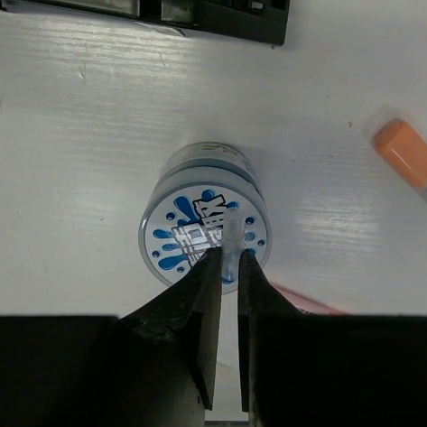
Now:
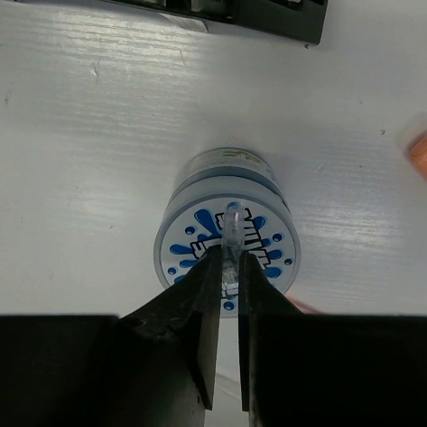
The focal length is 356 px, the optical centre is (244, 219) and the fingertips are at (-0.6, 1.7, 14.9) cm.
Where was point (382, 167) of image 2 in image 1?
[351, 156]
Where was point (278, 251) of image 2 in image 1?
[251, 233]
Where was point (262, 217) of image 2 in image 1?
[235, 202]
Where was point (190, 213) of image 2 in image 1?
[169, 200]
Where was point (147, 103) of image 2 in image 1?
[131, 102]
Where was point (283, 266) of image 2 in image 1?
[257, 247]
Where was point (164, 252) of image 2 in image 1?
[148, 237]
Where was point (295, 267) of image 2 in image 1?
[268, 248]
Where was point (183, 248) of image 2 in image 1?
[165, 233]
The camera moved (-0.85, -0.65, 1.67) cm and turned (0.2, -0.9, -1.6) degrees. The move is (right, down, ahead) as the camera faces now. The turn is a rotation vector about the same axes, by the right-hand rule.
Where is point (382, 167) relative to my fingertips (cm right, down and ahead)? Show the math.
Same point in image 1: (351, 156)
Lens distortion: small
Without the rotation = (351, 156) rotated by (-0.2, 0.9, 1.6) degrees = (359, 160)
Parallax in x = 359 - 382 = -23 px
Pixels from centre = 359 - 244 = 115 px
Depth = (focal length * move right - pixels from centre * move ahead) / parallax = (356 * (-0.85) - 115 * 1.67) / (-23) = (-302.6 - 192.05) / (-23) = -494.65 / (-23) = 21.5 cm
Right of the camera = (x - centre x) * depth / focal length = (382 - 244) * 21.5 / 356 = 8.3 cm
Down from the camera = (y - centre y) * depth / focal length = (167 - 219) * 21.5 / 356 = -3.1 cm
From the fingertips = (right, down, depth) - fingertips = (8.3, -3.1, 21.5) - (-0.6, 1.7, 14.9) = (8.9, -4.8, 6.6) cm
Would the fingertips close on that exact spot? no
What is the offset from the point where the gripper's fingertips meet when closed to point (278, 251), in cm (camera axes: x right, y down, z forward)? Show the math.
Same point in image 1: (251, 233)
Lens distortion: small
Without the rotation = (251, 233) rotated by (-0.2, 0.9, 1.6) degrees = (256, 235)
Parallax in x = 256 - 278 = -22 px
Pixels from centre = 256 - 244 = 12 px
Depth = (focal length * move right - pixels from centre * move ahead) / parallax = (356 * (-0.85) - 12 * 1.67) / (-22) = (-302.6 - 20.04) / (-22) = -322.64 / (-22) = 14.7 cm
Right of the camera = (x - centre x) * depth / focal length = (278 - 244) * 14.7 / 356 = 1.4 cm
Down from the camera = (y - centre y) * depth / focal length = (251 - 219) * 14.7 / 356 = 1.3 cm
From the fingertips = (right, down, depth) - fingertips = (1.4, 1.3, 14.7) - (-0.6, 1.7, 14.9) = (2.0, -0.4, -0.2) cm
Would the fingertips close on that exact spot? maybe
